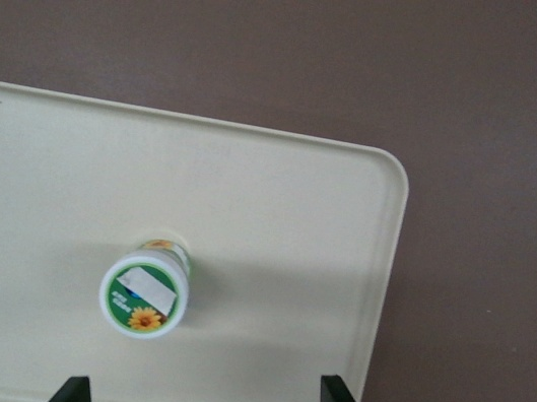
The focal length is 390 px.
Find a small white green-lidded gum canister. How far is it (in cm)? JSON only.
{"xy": [144, 288], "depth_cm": 23.9}
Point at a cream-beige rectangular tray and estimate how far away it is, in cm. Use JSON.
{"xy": [39, 183], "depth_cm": 31.0}
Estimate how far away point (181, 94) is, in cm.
30.7
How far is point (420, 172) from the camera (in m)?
0.326
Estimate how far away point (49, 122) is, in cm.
30.4
